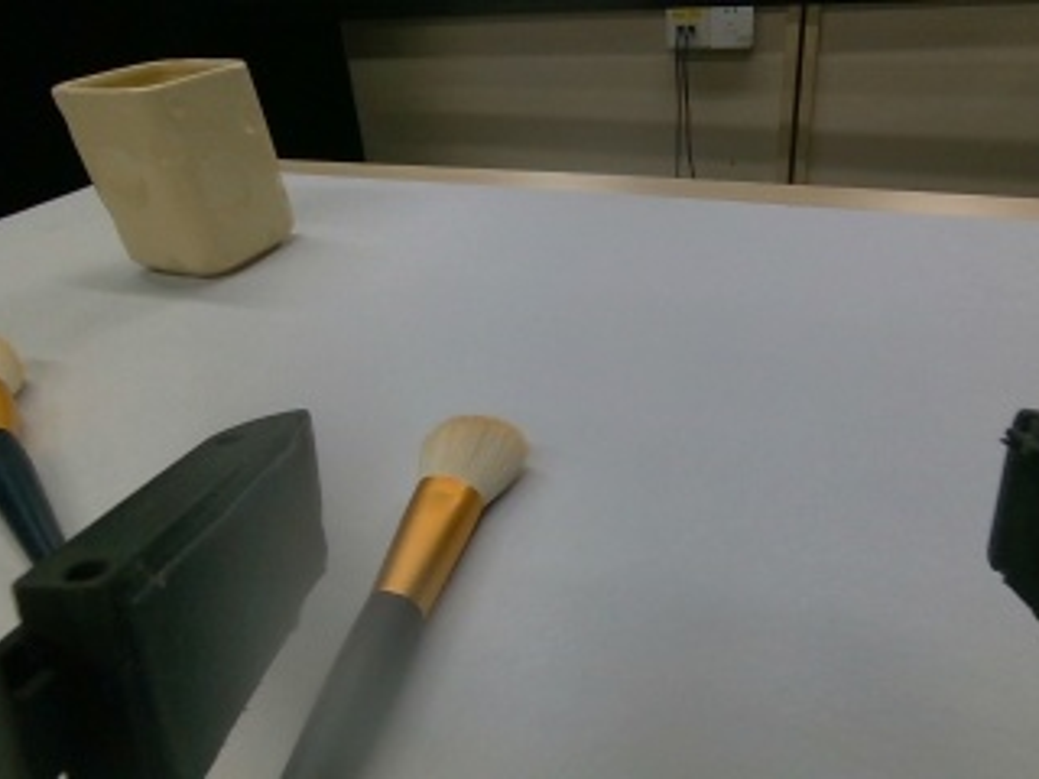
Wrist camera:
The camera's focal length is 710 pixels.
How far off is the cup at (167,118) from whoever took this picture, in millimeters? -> 370
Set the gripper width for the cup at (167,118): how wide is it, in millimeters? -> 100
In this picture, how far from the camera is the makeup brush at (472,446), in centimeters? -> 23.7
